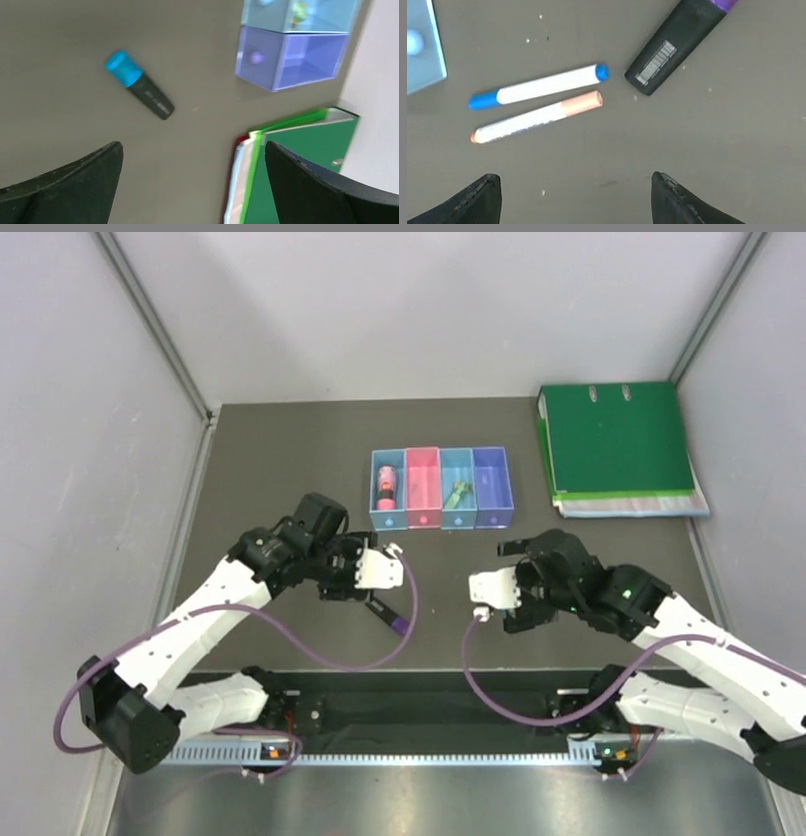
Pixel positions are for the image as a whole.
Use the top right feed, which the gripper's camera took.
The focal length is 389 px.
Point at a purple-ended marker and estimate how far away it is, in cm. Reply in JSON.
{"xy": [693, 22], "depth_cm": 23.9}
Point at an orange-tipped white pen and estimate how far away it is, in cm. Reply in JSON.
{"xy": [536, 118], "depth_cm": 31.1}
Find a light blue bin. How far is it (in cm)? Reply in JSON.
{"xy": [412, 19], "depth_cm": 29.9}
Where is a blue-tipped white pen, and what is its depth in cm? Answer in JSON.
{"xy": [538, 87], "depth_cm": 30.2}
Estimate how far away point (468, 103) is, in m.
0.338
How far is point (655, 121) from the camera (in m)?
0.284
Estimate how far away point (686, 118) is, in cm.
27.5
